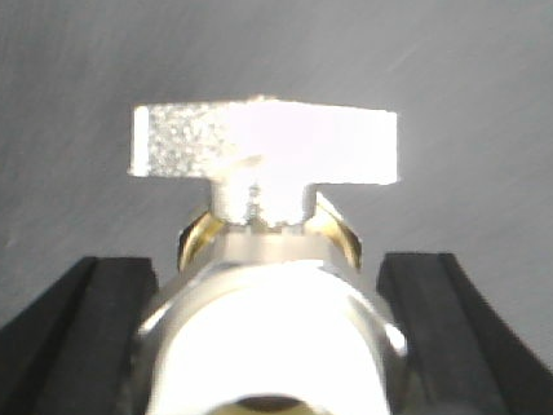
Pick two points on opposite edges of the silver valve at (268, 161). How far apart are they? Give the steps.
Real span ≈ 4.8 cm
Edges: (131, 154), (397, 168)
Apparent span = √((397 − 131)² + (168 − 154)²) = 266 px
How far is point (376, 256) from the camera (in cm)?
24.2
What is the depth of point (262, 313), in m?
0.09
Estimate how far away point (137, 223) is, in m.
0.24
